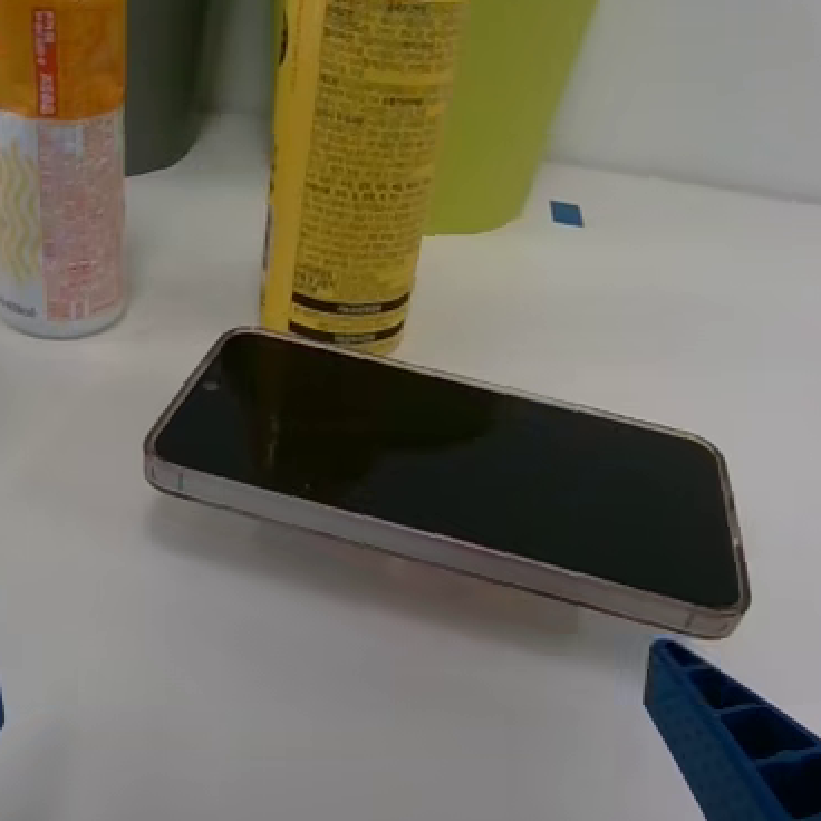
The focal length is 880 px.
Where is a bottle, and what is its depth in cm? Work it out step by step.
Location: (371, 85)
Edges: (281, 30), (458, 54)
Size in the image = √((458 − 281)² + (54 − 30)²) = 179 px
Real size ≈ 6.2 cm
Distance = focal length × real size ÷ size in the image = 880 × 6.2 ÷ 179 = 30.5 cm
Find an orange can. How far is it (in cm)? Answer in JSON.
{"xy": [45, 141], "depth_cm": 30.0}
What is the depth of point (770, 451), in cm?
34.8
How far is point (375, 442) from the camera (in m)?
0.25
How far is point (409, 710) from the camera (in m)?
0.23
